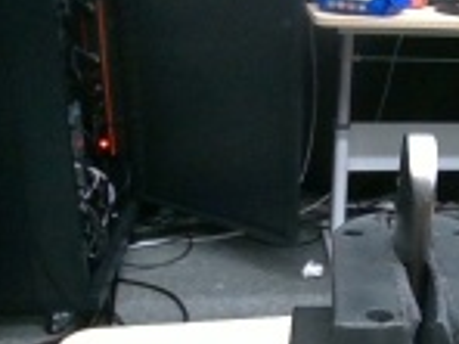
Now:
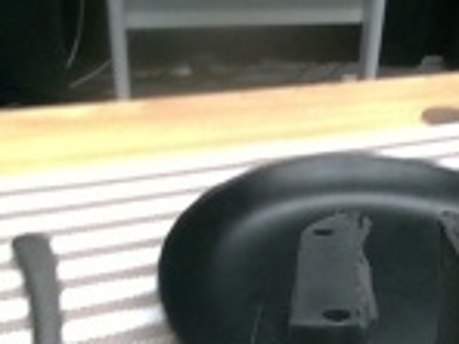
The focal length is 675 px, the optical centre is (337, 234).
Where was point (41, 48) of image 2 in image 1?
[280, 190]
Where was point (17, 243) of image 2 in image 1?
out of view
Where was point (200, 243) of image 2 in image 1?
out of view
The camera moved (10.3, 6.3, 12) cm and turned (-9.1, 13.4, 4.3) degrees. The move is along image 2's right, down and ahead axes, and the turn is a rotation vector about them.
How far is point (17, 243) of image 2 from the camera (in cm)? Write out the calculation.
Match in image 1: out of view, so can't triangulate
Estimated depth ≈ 33.4 cm
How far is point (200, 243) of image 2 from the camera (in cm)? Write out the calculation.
Match in image 1: out of view, so can't triangulate
Estimated depth ≈ 32.2 cm
